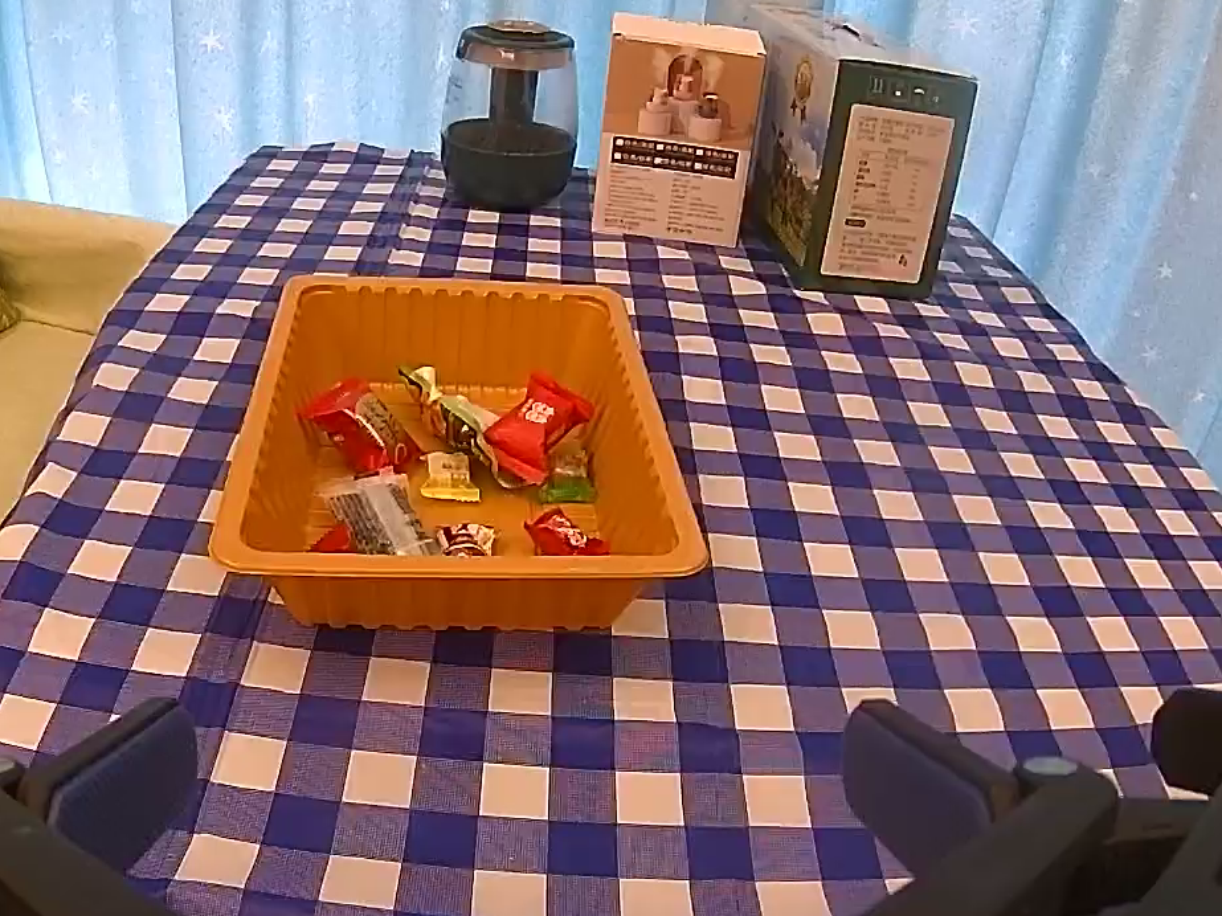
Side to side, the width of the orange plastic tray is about 22 cm.
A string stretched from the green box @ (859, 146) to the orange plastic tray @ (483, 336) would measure 36 cm.
